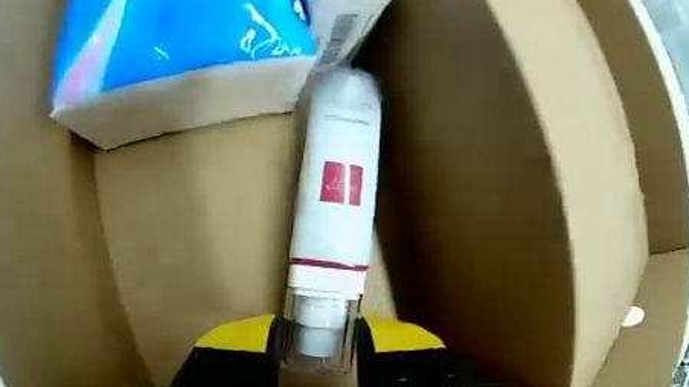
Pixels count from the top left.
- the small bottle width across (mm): 28
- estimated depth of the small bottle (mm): 116
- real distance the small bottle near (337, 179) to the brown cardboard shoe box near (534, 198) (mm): 68
